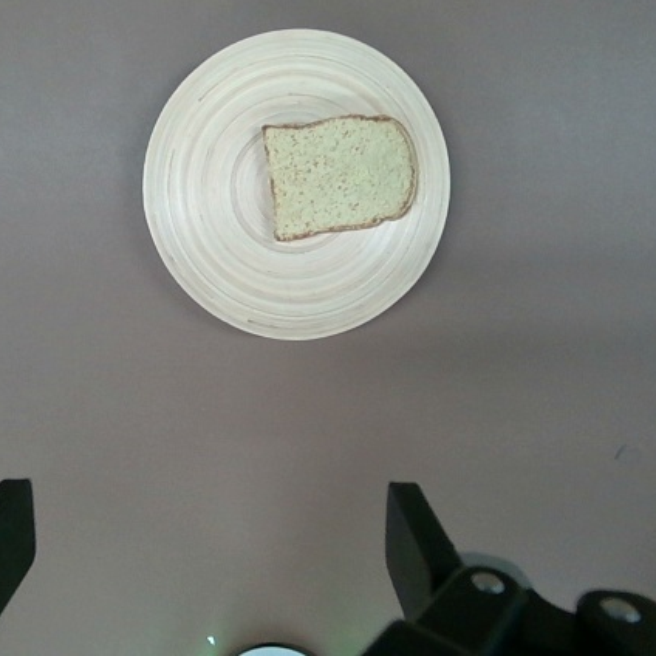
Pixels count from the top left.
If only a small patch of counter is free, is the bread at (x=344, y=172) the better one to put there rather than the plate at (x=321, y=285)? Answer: yes
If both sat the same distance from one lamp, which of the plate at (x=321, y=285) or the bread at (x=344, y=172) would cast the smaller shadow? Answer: the bread
